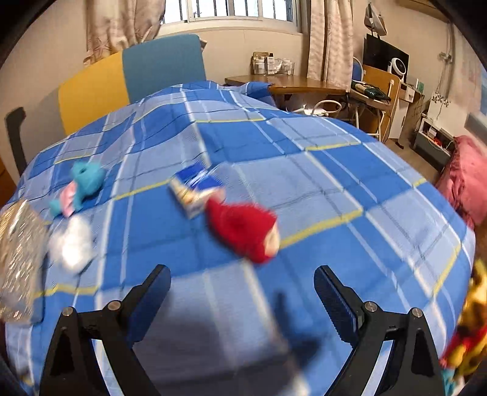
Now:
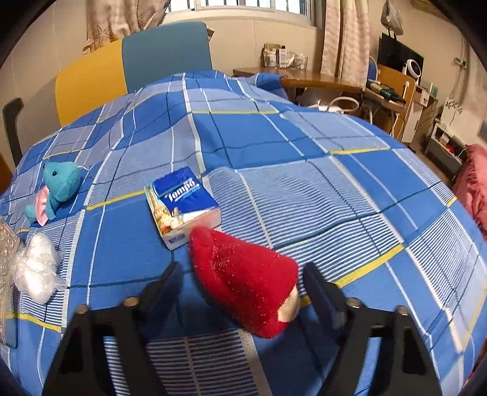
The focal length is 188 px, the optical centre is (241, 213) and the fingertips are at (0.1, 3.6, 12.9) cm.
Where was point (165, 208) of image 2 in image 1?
[187, 188]
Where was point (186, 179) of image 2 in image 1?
[198, 171]
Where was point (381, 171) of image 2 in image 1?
[348, 161]
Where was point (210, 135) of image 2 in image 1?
[211, 139]
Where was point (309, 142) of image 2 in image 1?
[289, 142]
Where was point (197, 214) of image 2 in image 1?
[210, 191]
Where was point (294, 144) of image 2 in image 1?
[277, 144]
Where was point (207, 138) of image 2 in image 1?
[210, 141]
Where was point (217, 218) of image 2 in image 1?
[223, 194]
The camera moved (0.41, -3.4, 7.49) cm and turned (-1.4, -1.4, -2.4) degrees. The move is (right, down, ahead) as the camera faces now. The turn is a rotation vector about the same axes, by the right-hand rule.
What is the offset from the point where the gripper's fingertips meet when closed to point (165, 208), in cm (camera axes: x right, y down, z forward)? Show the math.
Same point in image 1: (187, 188)
Lens distortion: small
Corrected for the turn = (187, 188) rotated by (1.4, 1.4, 2.4) degrees = (193, 181)
Disparity in x = 193 - 165 = 28 px
Pixels from centre = 193 - 241 = -48 px
Depth = (focal length × move right - pixels from centre × move ahead) / disparity = (188 × 0.41 - (-48) × 7.49) / 28 = (77.08 - (-359.52)) / 28 = 436.6 / 28 = 15.6 cm
Right of the camera ≈ -6.7 cm
Down from the camera ≈ -0.4 cm
Offset = (right, down, depth) - fingertips = (-6.7, -0.4, 15.6) - (0.1, 3.6, 12.9) = (-6.8, -4.0, 2.7) cm
Between the fingers? no
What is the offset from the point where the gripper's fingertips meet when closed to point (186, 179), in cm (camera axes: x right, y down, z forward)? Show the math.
Same point in image 1: (198, 171)
Lens distortion: too large to triangulate
Depth ≈ 16.8 cm
Right of the camera ≈ -5.2 cm
Down from the camera ≈ -3.1 cm
Offset = (right, down, depth) - fingertips = (-5.2, -3.1, 16.8) - (0.1, 3.6, 12.9) = (-5.3, -6.7, 3.9) cm
Between the fingers? no
